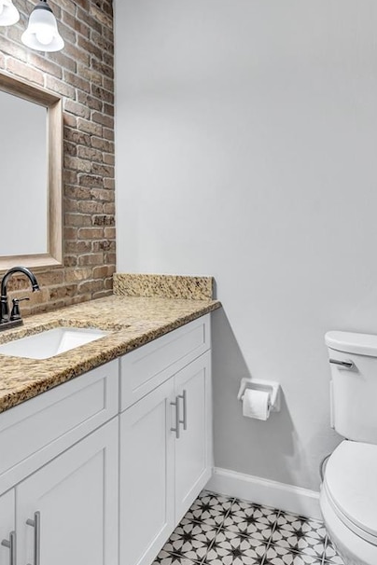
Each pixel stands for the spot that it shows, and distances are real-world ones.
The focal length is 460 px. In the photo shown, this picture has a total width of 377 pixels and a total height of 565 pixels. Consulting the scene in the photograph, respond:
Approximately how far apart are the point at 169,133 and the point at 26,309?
1.09m

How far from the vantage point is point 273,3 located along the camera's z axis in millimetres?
1976

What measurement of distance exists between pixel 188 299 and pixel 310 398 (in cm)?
71

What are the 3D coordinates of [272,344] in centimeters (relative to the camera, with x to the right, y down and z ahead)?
(38, 27, 215)

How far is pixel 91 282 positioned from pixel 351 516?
57.4 inches

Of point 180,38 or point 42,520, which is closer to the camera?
point 42,520

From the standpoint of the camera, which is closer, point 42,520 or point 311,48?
point 42,520

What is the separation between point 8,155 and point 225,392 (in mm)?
1459

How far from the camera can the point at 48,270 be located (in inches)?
78.6

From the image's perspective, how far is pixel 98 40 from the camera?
7.30 ft

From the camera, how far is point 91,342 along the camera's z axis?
1.45 metres

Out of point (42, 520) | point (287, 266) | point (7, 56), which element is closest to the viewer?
point (42, 520)

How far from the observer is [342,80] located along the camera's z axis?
6.20 ft

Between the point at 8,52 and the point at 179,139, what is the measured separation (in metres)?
0.88

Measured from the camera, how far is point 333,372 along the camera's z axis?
1.89 metres

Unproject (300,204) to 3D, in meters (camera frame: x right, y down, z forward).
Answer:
(0.50, -0.35, 2.02)

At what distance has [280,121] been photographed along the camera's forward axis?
202 centimetres

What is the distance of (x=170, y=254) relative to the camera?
233 centimetres

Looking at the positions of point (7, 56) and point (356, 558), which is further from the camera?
point (7, 56)

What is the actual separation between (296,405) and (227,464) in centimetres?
47

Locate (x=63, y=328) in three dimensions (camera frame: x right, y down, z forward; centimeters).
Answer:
(-48, 17, 179)

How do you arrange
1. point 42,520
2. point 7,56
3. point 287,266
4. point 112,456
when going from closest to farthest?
point 42,520 < point 112,456 < point 7,56 < point 287,266

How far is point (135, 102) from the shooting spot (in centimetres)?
233
